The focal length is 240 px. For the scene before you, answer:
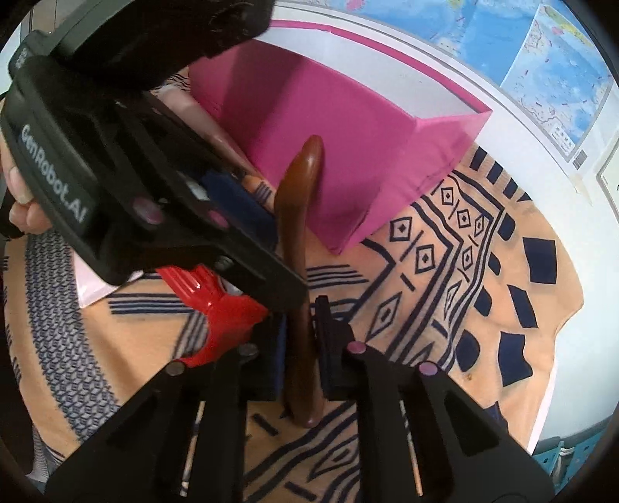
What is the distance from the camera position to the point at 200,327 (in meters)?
0.116

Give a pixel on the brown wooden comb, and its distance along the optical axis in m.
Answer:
[298, 247], 0.115 m

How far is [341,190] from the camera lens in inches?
4.75

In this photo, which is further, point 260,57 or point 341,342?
point 260,57

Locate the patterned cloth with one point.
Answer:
(483, 279)

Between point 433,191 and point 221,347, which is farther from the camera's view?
point 433,191

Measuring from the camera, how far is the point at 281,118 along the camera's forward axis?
12.7cm

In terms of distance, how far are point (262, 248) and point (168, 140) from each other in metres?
0.079

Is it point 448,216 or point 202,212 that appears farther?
point 448,216

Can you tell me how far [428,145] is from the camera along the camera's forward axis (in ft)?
0.324

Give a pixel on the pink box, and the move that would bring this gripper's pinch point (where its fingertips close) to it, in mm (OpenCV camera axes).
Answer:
[348, 128], offset (20, -86, -36)

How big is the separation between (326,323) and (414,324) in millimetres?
80

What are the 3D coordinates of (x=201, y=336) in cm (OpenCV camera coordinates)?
(-5.3, 5.0, 11.3)

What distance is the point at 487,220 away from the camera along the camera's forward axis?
0.747ft

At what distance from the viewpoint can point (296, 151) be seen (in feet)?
0.435

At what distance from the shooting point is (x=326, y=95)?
92mm

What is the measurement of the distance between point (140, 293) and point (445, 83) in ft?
1.196

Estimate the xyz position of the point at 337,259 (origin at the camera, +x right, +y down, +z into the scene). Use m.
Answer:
(0.026, 0.012, 0.160)

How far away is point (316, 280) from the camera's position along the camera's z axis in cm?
14.8
